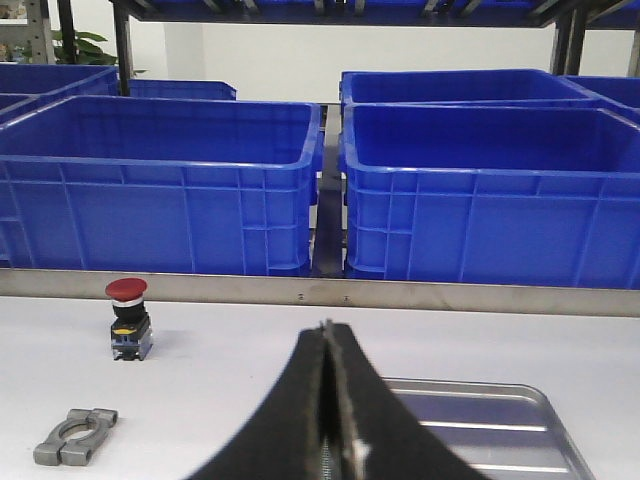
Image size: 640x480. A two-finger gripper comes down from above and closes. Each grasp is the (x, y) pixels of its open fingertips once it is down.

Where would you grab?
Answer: [[40, 435], [117, 443]]

